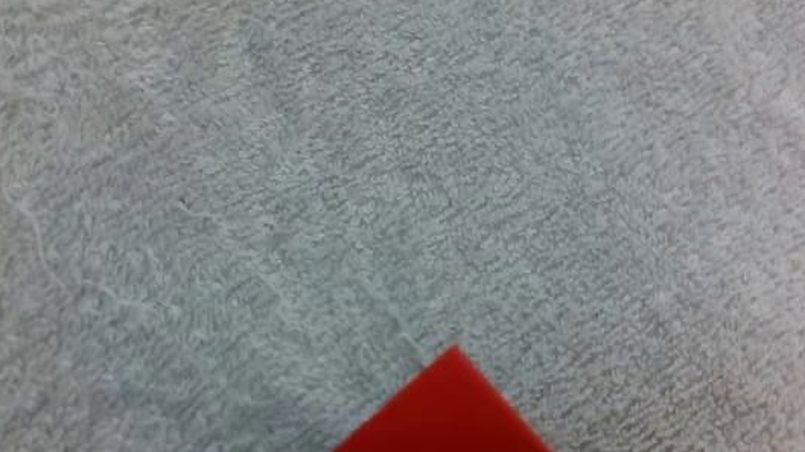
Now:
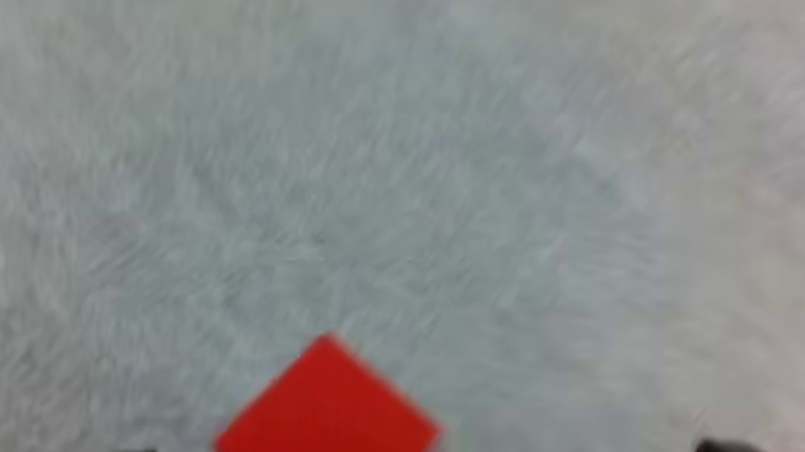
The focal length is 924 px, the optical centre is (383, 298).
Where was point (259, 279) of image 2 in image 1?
[321, 215]
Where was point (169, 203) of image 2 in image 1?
[209, 86]
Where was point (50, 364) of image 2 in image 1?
[7, 294]
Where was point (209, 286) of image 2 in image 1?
[249, 215]
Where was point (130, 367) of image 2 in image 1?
[121, 315]
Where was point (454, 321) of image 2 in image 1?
[584, 318]
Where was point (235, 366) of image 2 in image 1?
[271, 335]
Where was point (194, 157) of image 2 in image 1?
[251, 27]
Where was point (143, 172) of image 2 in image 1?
[178, 37]
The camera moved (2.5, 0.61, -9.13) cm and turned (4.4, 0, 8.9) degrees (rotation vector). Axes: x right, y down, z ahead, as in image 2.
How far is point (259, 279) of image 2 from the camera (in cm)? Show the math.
In image 1: (321, 215)
Lens distortion: small
With the camera's turn undone = (321, 215) rotated by (-4.4, 0, -8.9) degrees = (315, 296)
Parallax in x = 315 − 259 = 56 px
Pixels from centre = 315 − 383 = -68 px
Depth = (focal length × move right − pixels from centre × move ahead) ÷ parallax = (924 × 2.5 − (-68) × (-9.13)) ÷ 56 = (2310 − 620.84) ÷ 56 = 1689.16 ÷ 56 = 30.2 cm
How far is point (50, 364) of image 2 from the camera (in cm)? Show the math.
In image 1: (7, 294)
Lens distortion: small
With the camera's turn undone = (7, 294) rotated by (-4.4, 0, -8.9) degrees = (15, 423)
Parallax in y = 423 − 364 = 59 px
Pixels from centre = 423 − 298 = 125 px
Depth = (focal length × move down − pixels from centre × move ahead) ÷ parallax = (924 × 0.61 − 125 × (-9.13)) ÷ 59 = (563.64 − (-1141.25)) ÷ 59 = 1704.89 ÷ 59 = 28.9 cm
